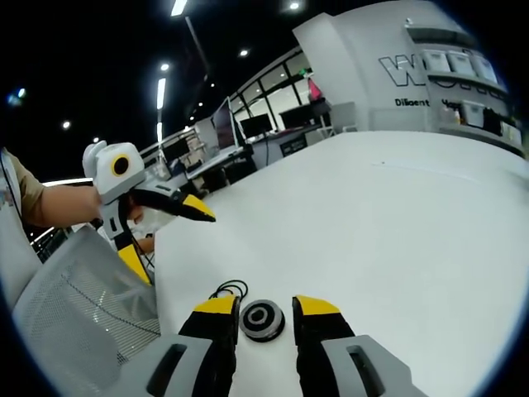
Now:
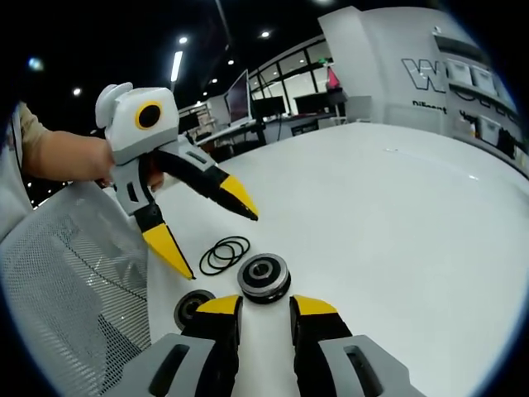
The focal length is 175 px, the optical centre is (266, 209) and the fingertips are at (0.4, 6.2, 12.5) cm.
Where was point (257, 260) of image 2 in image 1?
[254, 306]
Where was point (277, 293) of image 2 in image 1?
[274, 333]
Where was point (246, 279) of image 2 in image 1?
[246, 323]
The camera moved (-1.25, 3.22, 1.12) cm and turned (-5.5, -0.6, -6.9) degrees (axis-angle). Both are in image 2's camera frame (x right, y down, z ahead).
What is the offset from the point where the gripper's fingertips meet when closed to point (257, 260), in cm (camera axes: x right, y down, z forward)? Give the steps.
In image 1: (254, 306)
Lens distortion: too large to triangulate
Depth by eye ≈ 14.5 cm
Right of the camera = (x - centre x) * depth / focal length = (257 - 266) * 14.5 / 175 = -0.7 cm
Down from the camera = (y - centre y) * depth / focal length = (260 - 209) * 14.5 / 175 = 4.2 cm
Offset = (right, down, depth) - fingertips = (-0.7, 4.2, 14.5) - (0.4, 6.2, 12.5) = (-1.1, -2.0, 2.0) cm
Between the fingers? no
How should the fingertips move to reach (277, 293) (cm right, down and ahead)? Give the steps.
In image 1: (274, 333)
Lens distortion: too large to triangulate
Depth by eye ≈ 12.3 cm
Right of the camera ≈ 0.8 cm
Down from the camera ≈ 6.5 cm
Offset = (right, down, depth) - fingertips = (0.8, 6.5, 12.3) - (0.4, 6.2, 12.5) = (0.4, 0.3, -0.2) cm
Between the fingers? yes
